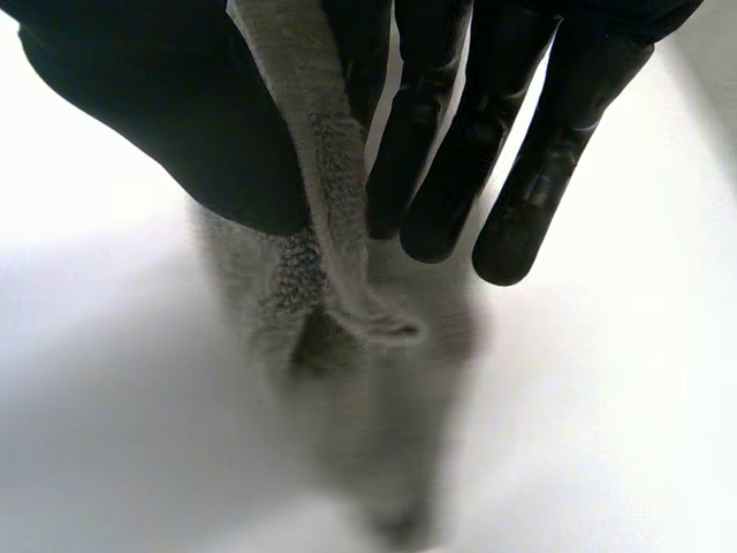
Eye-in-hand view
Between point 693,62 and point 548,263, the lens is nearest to point 548,263.
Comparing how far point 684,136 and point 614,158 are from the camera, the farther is point 684,136.
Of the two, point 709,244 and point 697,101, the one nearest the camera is point 709,244.
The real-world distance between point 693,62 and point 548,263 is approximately 429 millimetres.
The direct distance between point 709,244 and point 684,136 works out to 125 millimetres.
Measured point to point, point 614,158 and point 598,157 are 21 millimetres apart.
